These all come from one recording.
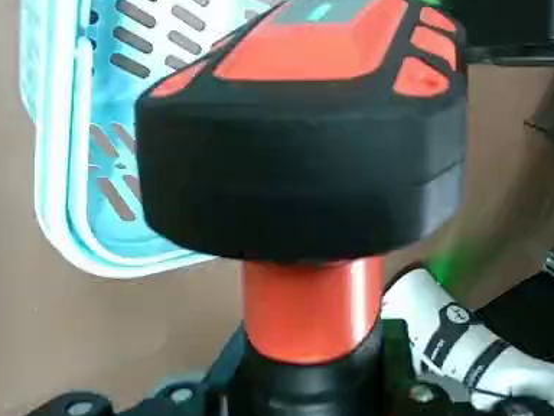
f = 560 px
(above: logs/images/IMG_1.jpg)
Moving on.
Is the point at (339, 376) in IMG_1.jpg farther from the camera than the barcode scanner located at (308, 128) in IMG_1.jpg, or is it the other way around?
point at (339, 376) in IMG_1.jpg
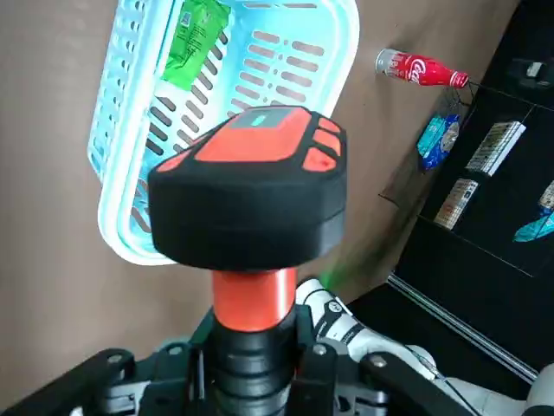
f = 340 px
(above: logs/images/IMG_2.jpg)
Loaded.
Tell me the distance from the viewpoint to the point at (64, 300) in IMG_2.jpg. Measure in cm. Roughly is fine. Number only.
49
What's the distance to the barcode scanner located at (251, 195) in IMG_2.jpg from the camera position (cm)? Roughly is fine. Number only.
8
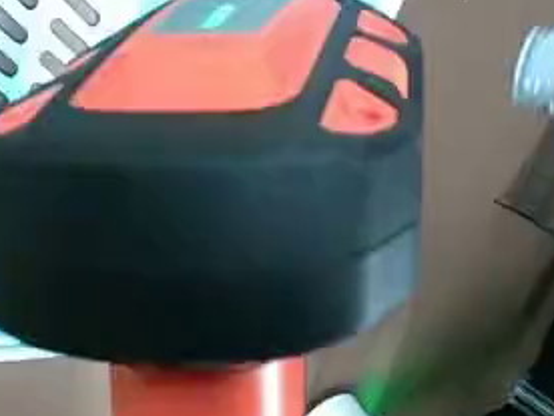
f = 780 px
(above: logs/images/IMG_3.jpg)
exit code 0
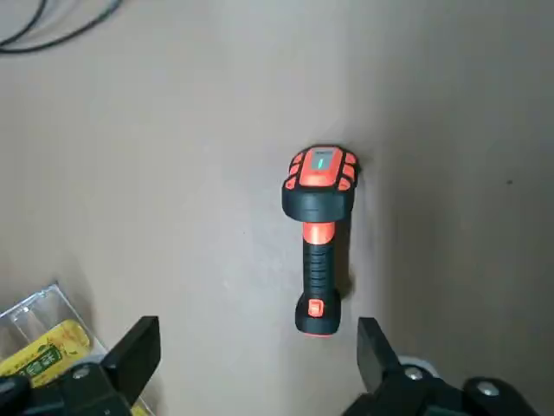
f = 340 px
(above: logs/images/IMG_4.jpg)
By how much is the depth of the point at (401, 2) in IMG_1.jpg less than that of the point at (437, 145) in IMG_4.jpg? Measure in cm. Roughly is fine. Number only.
22
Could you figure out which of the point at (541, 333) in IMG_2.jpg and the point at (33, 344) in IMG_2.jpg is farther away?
point at (541, 333) in IMG_2.jpg
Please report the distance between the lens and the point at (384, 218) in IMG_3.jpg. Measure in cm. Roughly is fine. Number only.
9
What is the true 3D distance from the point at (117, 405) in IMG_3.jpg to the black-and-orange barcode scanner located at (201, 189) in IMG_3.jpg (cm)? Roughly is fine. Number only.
5
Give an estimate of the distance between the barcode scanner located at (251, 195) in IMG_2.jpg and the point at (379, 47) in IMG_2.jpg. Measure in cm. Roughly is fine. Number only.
73
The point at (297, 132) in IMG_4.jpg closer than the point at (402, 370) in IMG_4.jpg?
Nope
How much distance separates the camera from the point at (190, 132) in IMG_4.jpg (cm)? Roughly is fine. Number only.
41
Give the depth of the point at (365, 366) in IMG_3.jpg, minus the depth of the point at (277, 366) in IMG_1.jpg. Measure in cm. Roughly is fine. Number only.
89
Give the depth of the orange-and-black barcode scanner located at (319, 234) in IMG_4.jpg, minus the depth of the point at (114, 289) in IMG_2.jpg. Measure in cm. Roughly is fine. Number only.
-20
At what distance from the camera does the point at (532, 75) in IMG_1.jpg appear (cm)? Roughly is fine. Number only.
88
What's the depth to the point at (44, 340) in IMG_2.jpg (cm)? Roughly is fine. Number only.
50
